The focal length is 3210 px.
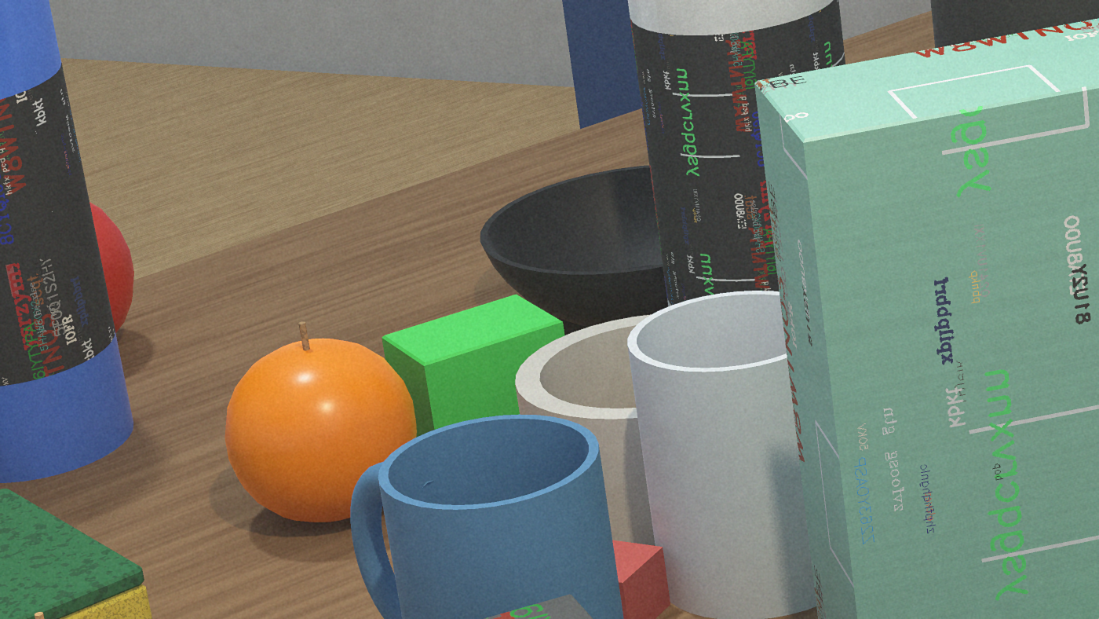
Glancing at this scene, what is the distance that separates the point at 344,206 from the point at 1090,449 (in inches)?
127.26

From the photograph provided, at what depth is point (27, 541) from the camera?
3.530 feet

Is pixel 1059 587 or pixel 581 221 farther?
pixel 581 221

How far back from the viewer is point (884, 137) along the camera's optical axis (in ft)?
2.78

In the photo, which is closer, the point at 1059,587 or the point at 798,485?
the point at 1059,587

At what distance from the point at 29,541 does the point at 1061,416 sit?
37.2 cm

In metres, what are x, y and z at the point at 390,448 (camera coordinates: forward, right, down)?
(1.133, -0.056, 0.049)

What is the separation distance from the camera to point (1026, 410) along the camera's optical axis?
88.2cm

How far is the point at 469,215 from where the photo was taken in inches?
56.87

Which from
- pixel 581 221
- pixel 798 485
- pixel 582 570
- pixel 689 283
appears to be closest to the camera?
pixel 582 570

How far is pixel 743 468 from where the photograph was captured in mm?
1020

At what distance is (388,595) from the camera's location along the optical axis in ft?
3.33

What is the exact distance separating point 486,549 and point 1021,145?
0.20 metres

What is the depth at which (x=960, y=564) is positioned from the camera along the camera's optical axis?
0.90m

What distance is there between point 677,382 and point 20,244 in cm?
30.4

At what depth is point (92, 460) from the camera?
1238mm

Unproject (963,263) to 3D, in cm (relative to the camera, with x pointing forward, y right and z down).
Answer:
(86.4, 11.2, -1.2)

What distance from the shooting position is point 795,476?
1.02 meters

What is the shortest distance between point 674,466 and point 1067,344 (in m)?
0.19

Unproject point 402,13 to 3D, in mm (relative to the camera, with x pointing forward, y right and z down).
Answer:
(4543, -209, -419)

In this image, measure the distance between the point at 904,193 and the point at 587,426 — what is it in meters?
0.26

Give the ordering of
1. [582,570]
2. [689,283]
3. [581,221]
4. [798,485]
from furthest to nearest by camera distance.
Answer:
[581,221], [689,283], [798,485], [582,570]

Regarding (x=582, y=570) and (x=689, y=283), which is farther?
(x=689, y=283)
